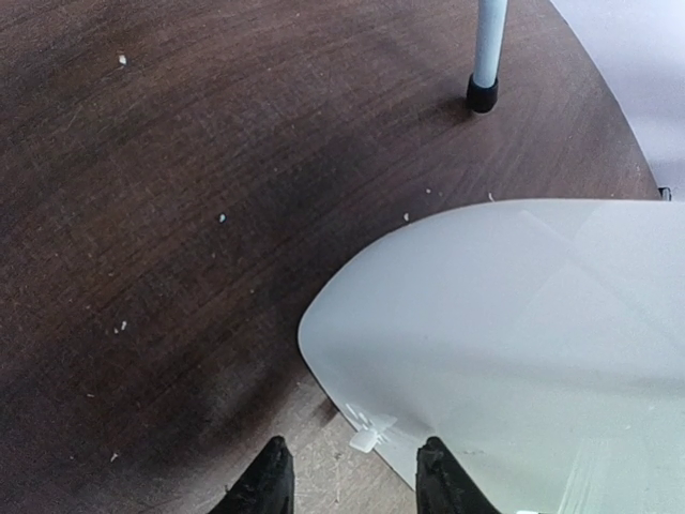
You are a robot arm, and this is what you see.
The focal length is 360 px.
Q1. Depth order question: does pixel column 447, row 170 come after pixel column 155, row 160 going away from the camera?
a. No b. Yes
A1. b

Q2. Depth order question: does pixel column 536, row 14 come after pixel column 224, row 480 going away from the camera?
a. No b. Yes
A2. b

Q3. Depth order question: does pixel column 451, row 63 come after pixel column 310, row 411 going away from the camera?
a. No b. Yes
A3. b

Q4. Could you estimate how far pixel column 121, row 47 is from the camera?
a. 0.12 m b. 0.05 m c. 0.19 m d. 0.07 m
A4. a

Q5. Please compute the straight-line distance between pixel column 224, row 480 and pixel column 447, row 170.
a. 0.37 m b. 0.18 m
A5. b

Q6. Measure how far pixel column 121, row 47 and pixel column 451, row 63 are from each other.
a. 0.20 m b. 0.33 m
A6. a

